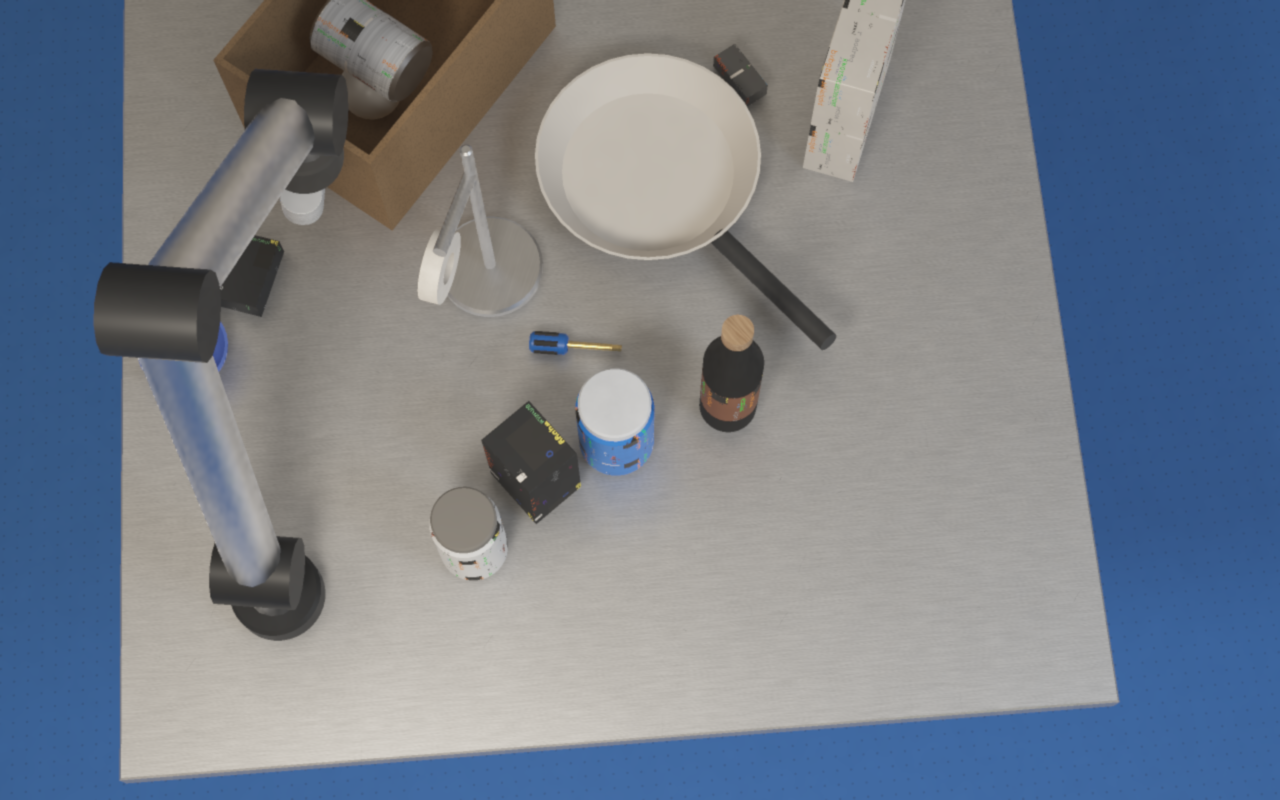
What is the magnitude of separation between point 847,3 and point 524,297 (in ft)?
1.477

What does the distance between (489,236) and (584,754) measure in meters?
1.022

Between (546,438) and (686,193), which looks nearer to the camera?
(546,438)

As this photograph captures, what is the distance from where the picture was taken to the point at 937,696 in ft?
6.230

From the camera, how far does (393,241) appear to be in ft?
6.723

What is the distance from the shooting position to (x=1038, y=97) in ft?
9.935

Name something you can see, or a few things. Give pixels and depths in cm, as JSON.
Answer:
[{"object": "box", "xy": [851, 85], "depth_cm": 187.0}]

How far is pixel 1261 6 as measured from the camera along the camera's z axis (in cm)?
307.6

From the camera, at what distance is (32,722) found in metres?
2.734

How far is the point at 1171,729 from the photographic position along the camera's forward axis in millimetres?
2725

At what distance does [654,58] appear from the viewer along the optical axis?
2.067 metres

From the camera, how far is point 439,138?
79.33 inches

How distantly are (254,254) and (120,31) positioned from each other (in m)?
1.222

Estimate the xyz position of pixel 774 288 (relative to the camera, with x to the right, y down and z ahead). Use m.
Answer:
(0.138, -0.115, 1.966)

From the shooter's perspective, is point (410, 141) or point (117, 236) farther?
point (117, 236)

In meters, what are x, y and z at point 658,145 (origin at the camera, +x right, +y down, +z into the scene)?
(0.020, -0.277, 2.078)

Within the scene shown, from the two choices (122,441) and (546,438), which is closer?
(546,438)

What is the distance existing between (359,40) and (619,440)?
0.502 m
